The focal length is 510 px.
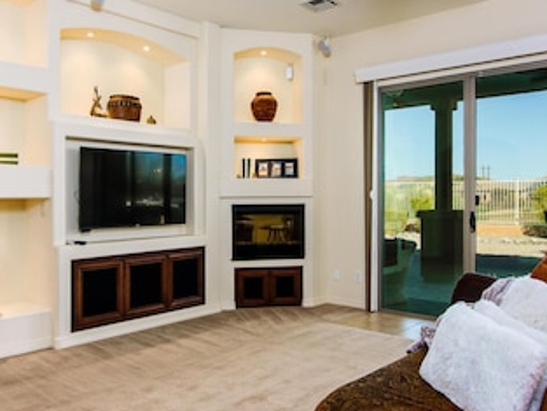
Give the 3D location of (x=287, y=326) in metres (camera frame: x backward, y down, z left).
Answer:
(-4.73, 1.12, -0.11)

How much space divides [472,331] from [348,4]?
3721 mm

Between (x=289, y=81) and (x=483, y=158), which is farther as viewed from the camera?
(x=289, y=81)

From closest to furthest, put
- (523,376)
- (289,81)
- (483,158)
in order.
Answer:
(523,376) < (483,158) < (289,81)

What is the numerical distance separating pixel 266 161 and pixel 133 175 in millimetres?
1680

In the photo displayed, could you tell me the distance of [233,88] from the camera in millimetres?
5533

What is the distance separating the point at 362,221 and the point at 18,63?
3710 mm

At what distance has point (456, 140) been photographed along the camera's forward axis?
509 centimetres

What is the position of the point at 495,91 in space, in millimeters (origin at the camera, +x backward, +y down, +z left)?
(-4920, -1053, -2031)

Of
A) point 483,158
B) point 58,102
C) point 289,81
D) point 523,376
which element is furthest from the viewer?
point 289,81

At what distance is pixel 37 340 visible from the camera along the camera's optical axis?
12.7 feet

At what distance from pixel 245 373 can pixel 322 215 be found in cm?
279

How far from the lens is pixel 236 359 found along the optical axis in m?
3.71

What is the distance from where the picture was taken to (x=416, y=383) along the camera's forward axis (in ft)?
6.56

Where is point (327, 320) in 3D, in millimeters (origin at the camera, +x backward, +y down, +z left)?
(-4973, 1120, -502)

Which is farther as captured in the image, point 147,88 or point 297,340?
point 147,88

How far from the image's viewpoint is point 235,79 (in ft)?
19.0

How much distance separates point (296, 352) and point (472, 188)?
2.38 metres

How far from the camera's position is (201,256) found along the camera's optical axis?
514cm

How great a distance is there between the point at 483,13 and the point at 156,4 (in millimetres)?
3029

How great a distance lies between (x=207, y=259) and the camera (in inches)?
205

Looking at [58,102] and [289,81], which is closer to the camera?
[58,102]

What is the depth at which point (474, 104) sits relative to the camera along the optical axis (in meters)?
4.98
